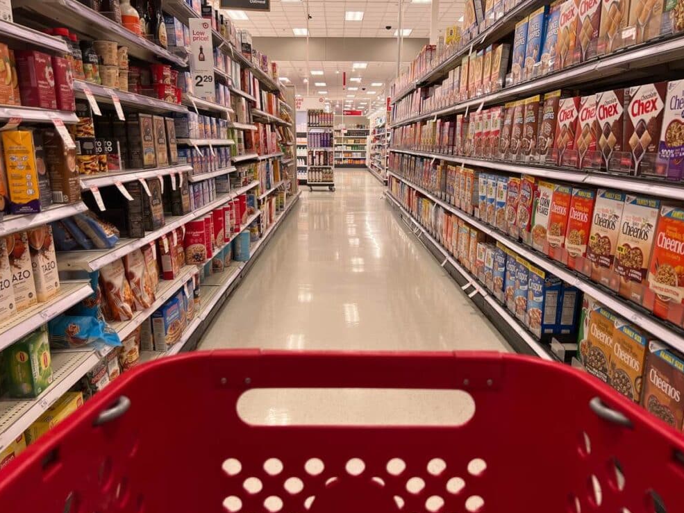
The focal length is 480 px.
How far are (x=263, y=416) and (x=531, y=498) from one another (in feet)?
5.43

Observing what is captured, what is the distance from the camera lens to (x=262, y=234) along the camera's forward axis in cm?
609

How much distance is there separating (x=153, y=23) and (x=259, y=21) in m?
10.9

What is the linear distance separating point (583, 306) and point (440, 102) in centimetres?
360

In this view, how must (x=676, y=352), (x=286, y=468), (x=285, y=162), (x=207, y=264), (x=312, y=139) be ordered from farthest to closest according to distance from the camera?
(x=312, y=139)
(x=285, y=162)
(x=207, y=264)
(x=676, y=352)
(x=286, y=468)

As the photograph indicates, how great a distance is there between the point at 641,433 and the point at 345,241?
6.04 meters

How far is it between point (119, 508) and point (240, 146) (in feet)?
15.1

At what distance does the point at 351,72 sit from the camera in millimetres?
19217

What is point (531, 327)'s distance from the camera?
2.73m

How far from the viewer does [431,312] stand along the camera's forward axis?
3840mm

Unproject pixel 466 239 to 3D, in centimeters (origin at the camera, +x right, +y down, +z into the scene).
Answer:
(111, -16, 430)

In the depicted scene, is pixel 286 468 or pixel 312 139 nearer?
pixel 286 468

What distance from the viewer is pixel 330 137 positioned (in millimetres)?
13219

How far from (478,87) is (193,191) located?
2.37 m

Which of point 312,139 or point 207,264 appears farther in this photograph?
point 312,139

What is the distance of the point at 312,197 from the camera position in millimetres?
12270

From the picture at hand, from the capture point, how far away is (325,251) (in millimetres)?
6063

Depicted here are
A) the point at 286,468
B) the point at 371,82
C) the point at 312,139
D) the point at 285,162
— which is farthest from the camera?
the point at 371,82

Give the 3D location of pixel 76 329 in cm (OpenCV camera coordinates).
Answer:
(-105, 29, 190)

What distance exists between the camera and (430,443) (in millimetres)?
940

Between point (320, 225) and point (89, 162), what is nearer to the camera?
point (89, 162)

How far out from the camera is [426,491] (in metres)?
0.95

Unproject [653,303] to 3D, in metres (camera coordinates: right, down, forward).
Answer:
(1.11, 0.17, 1.71)
